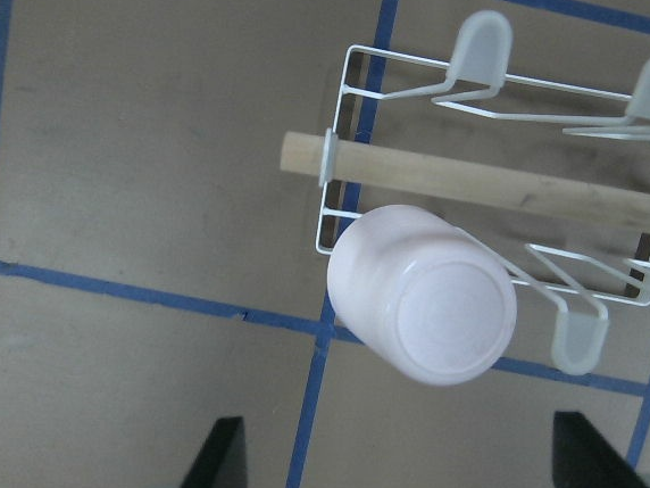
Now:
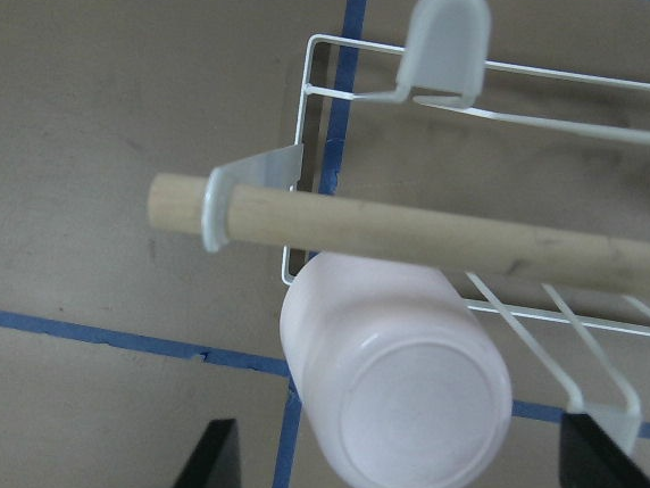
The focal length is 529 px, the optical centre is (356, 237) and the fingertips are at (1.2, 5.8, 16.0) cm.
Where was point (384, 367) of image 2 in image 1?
[428, 280]
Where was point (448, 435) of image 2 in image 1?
[471, 331]
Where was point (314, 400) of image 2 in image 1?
[374, 309]
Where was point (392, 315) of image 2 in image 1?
[433, 243]
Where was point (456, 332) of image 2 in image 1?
[479, 257]
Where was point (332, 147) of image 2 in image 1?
[361, 138]
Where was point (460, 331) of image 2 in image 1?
[482, 256]
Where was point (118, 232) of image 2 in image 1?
[176, 207]
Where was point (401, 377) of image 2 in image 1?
[440, 287]
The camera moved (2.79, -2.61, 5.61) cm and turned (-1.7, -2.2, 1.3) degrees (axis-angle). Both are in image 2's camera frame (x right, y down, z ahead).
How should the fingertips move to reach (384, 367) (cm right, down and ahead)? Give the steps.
In image 1: (428, 280)
Lens distortion: small
Corrected for the turn = (428, 280) rotated by (1.7, 2.2, -1.3) degrees = (449, 263)
Shift in y = 263 - 367 = -104 px
Pixels from centre = 263 - 237 = 26 px
Depth = (focal length * move down - pixels from centre * move ahead) / shift = (529 * (-2.61) - 26 * 5.61) / (-104) = (-1380.69 - 145.86) / (-104) = -1526.55 / (-104) = 14.7 cm
Right of the camera = (x - centre x) * depth / focal length = (384 - 356) * 14.7 / 529 = 0.8 cm
Down from the camera = (y - centre y) * depth / focal length = (367 - 237) * 14.7 / 529 = 3.6 cm
From the fingertips = (right, down, depth) - fingertips = (0.8, 3.6, 14.7) - (1.2, 5.8, 16.0) = (-0.4, -2.2, -1.3) cm
Between the fingers? no
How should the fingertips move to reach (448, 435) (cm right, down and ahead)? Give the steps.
In image 1: (471, 331)
Lens distortion: small
Corrected for the turn = (471, 331) rotated by (1.7, 2.2, -1.3) degrees = (494, 313)
Shift in y = 313 - 435 = -122 px
Pixels from centre = 313 - 237 = 76 px
Depth = (focal length * move down - pixels from centre * move ahead) / shift = (529 * (-2.61) - 76 * 5.61) / (-122) = (-1380.69 - 426.36) / (-122) = -1807.05 / (-122) = 14.8 cm
Right of the camera = (x - centre x) * depth / focal length = (448 - 356) * 14.8 / 529 = 2.6 cm
Down from the camera = (y - centre y) * depth / focal length = (435 - 237) * 14.8 / 529 = 5.5 cm
From the fingertips = (right, down, depth) - fingertips = (2.6, 5.5, 14.8) - (1.2, 5.8, 16.0) = (1.4, -0.3, -1.2) cm
Between the fingers? yes
